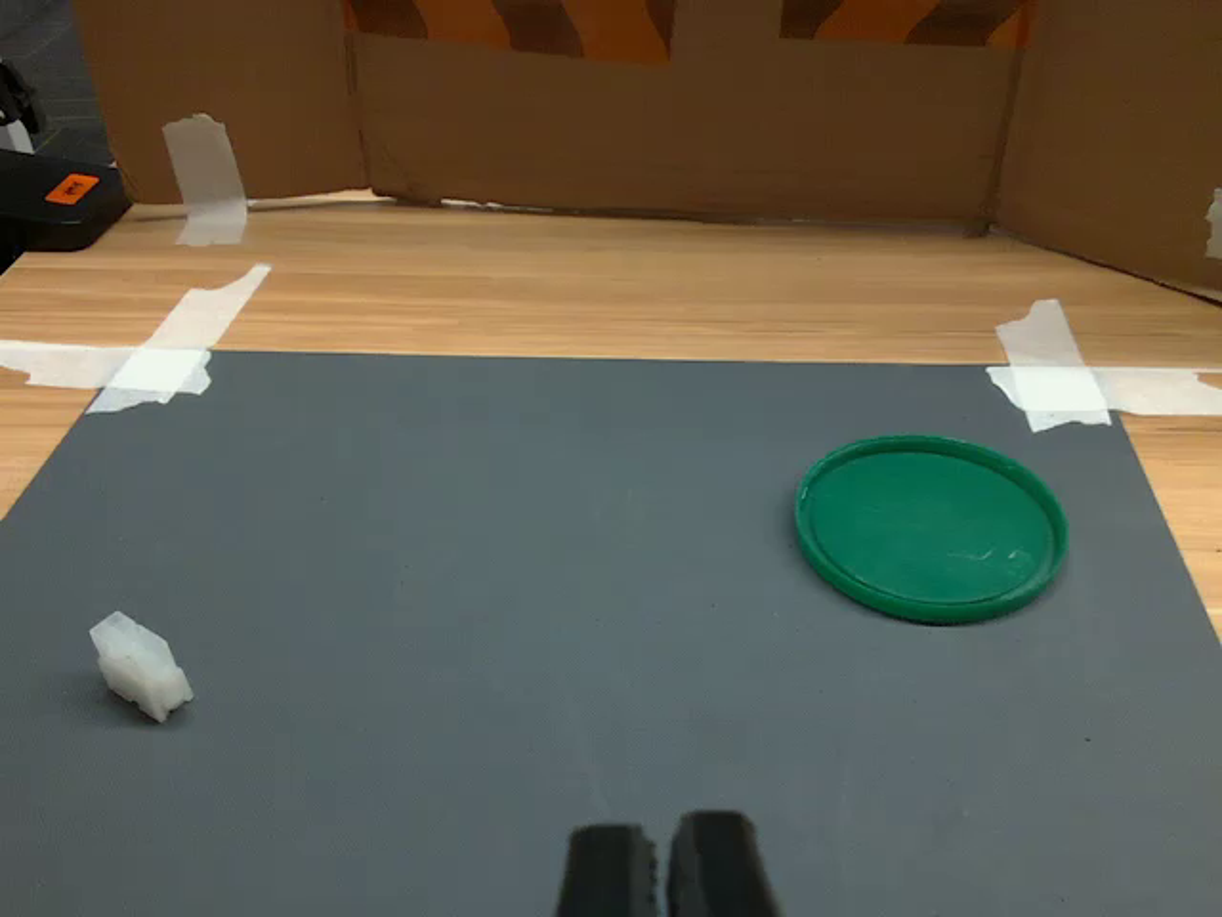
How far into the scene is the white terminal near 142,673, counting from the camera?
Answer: About 0.326 m.
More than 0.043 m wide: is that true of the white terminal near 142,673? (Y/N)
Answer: N
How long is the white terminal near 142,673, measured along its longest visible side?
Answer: My estimate is 0.034 m.
